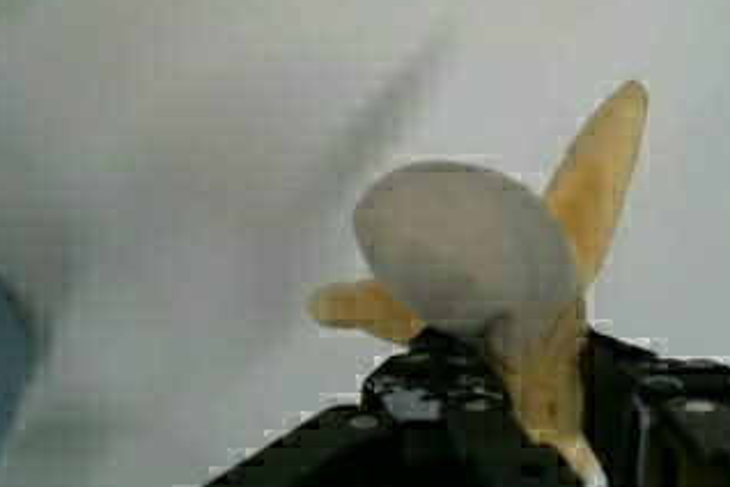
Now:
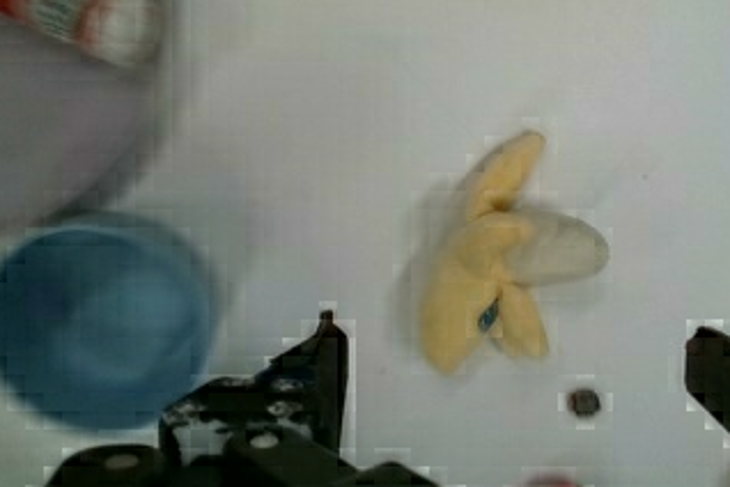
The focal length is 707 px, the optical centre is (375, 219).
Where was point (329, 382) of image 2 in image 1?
on the gripper
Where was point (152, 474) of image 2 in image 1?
on the gripper
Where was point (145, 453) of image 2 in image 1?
on the gripper
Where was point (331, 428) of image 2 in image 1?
on the gripper
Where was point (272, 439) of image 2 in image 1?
on the gripper
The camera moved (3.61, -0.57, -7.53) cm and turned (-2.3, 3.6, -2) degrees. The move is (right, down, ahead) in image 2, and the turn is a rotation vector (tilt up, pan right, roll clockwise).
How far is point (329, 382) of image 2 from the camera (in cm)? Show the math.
In image 1: it moves with the camera, so can't triangulate
Estimated depth ~ 12.9 cm
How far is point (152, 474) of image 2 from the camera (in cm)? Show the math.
In image 1: it moves with the camera, so can't triangulate
Estimated depth ~ 9.4 cm
